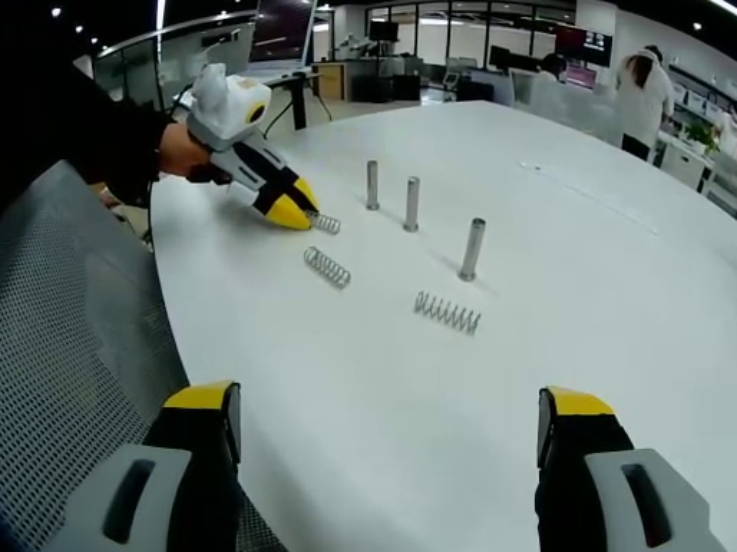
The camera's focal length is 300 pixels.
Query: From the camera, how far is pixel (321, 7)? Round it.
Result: 14 feet
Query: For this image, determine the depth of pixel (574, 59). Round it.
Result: 6 feet
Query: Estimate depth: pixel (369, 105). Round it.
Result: 14 feet
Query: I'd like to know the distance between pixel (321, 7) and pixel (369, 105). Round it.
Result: 9 feet
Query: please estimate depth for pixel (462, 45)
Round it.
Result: 14 feet
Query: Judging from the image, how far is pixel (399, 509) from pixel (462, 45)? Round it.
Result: 20 feet
